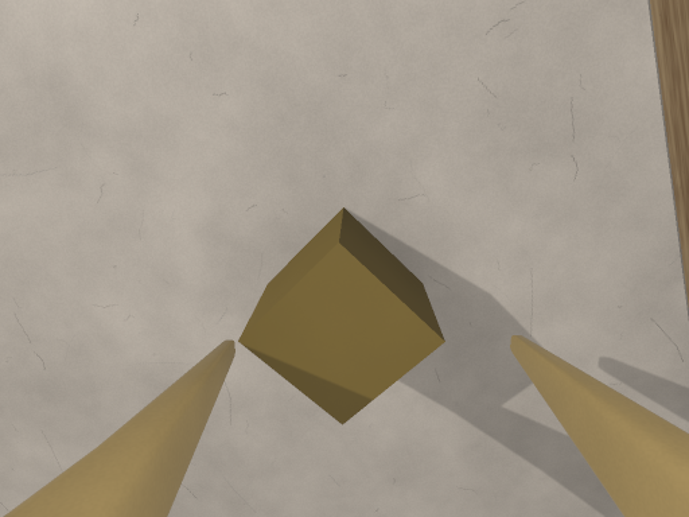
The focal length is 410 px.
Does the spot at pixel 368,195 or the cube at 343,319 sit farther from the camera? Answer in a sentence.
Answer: Of the spot at pixel 368,195 and the cube at 343,319, the one farther from the camera is the spot at pixel 368,195.
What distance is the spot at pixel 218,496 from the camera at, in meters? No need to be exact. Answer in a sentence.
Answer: The distance from the camera to the spot at pixel 218,496 is 0.23 m.
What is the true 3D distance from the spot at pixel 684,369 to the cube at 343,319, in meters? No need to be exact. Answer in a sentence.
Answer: The Euclidean distance from the spot at pixel 684,369 to the cube at 343,319 measures 0.18 m.
